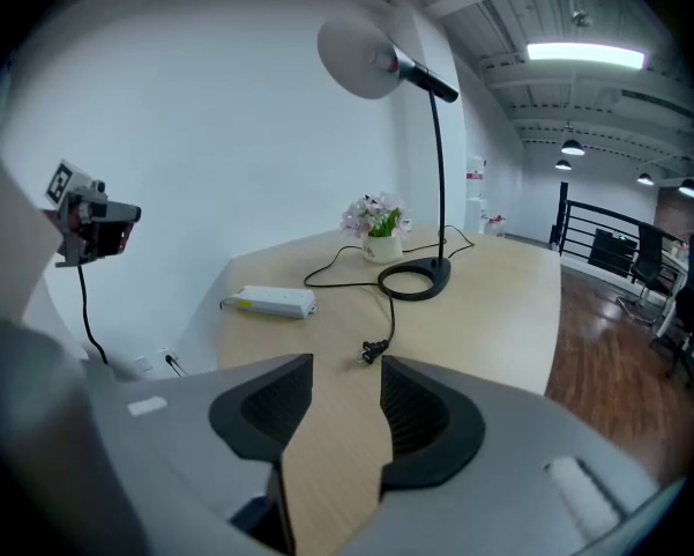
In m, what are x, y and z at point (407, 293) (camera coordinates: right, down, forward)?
(0.126, 0.032, 0.355)

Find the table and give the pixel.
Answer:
[519, 312]

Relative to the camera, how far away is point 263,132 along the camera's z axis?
617 millimetres

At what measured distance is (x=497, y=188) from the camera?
86.11 inches

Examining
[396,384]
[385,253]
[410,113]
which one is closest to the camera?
[396,384]

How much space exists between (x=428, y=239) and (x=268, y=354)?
2.165 feet

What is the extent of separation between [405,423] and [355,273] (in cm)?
41.5

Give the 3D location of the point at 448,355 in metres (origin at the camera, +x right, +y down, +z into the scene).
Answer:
(0.139, 0.107, 0.209)

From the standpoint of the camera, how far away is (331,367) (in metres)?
0.222

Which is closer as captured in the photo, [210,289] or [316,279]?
[316,279]

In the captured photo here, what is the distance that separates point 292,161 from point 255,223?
35.7cm

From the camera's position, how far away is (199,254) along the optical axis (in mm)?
656

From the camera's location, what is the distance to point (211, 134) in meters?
0.507

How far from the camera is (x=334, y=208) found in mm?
933

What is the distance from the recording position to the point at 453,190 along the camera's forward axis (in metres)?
1.118

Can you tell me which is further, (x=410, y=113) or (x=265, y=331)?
(x=410, y=113)

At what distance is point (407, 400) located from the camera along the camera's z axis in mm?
64

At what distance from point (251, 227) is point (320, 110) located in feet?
2.367
